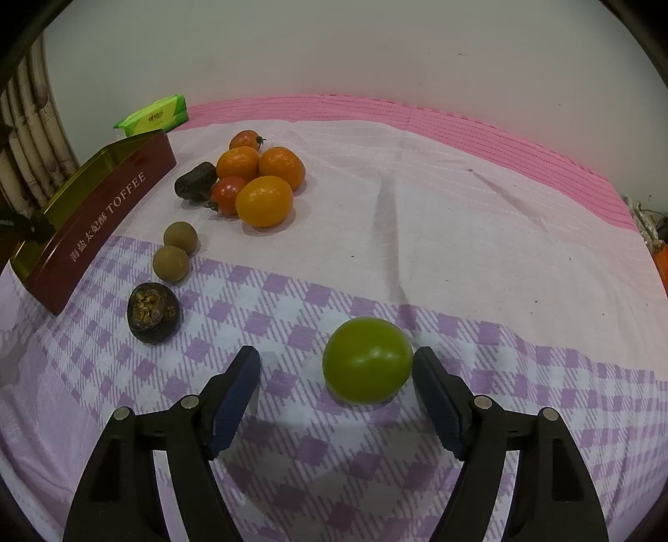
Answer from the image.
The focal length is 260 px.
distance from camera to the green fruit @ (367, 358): 3.6 in
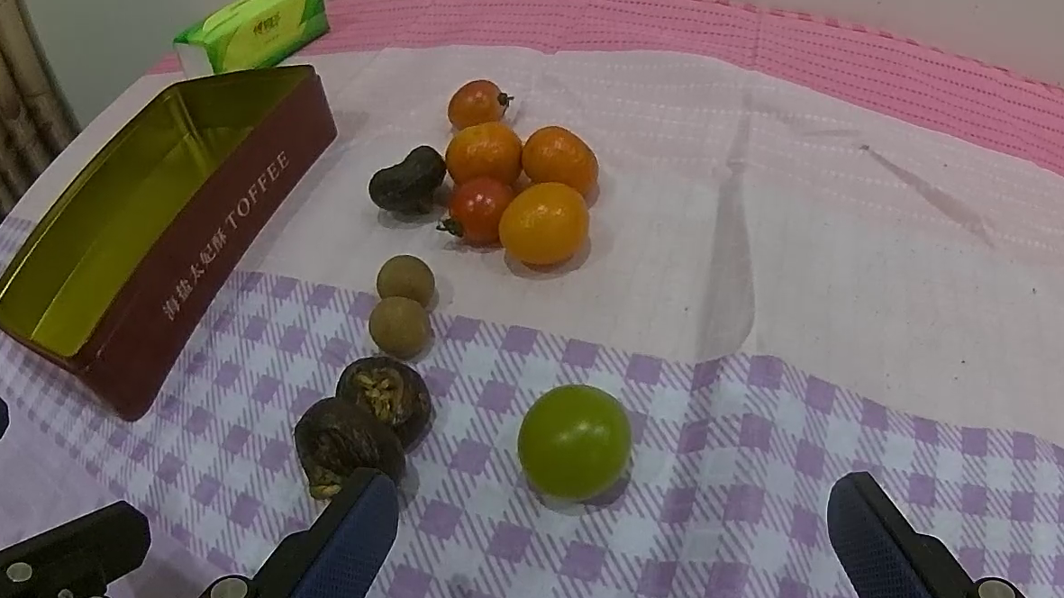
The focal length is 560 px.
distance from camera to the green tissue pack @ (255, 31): 14.9 in
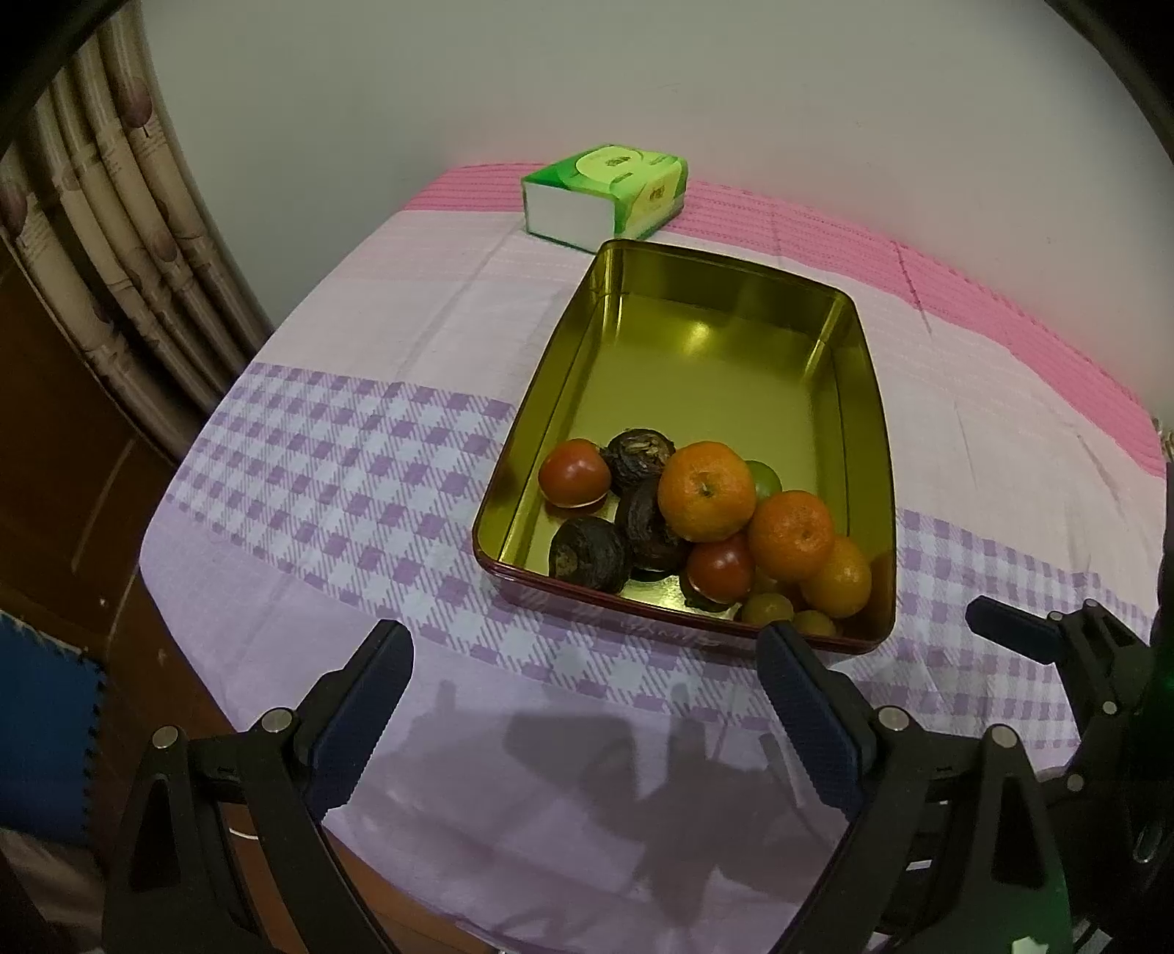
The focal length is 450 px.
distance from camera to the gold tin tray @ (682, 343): 11.2 in
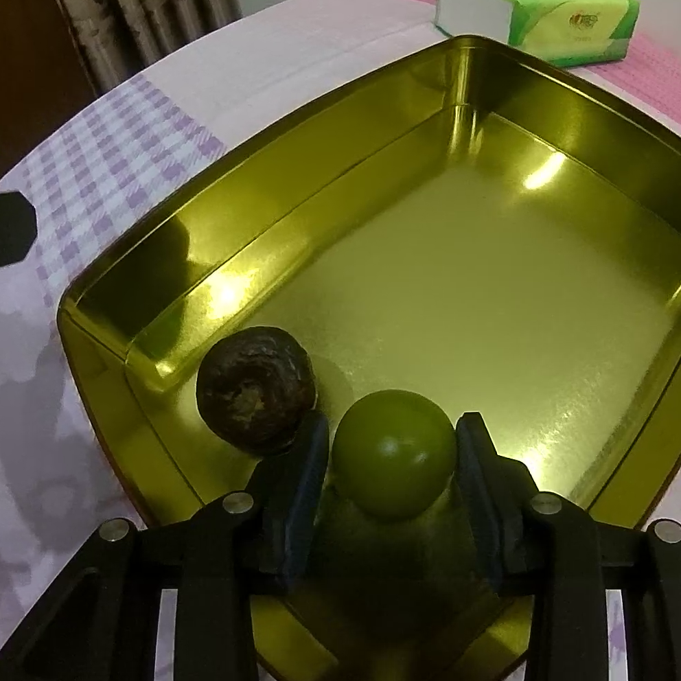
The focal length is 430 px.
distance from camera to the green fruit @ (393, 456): 4.2 in
